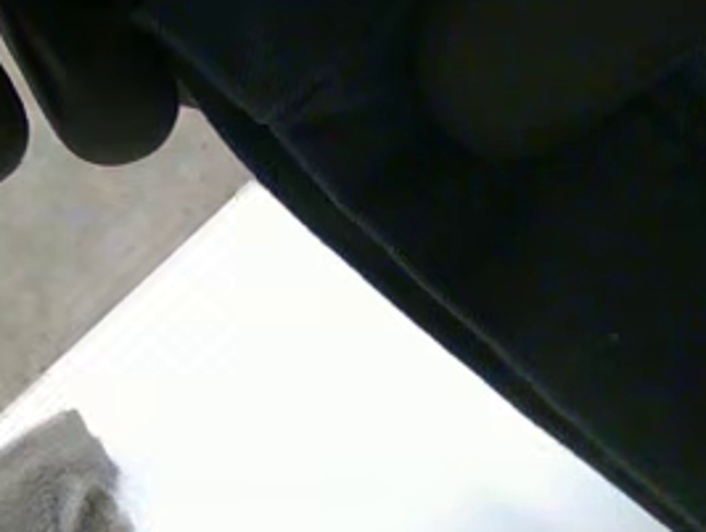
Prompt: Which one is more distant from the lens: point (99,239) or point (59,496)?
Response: point (99,239)

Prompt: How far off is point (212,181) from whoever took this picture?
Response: 70.1 centimeters

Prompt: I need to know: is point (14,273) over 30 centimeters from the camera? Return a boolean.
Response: true

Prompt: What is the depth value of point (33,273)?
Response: 66.1 centimeters

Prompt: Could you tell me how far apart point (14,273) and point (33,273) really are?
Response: 1.2 centimeters

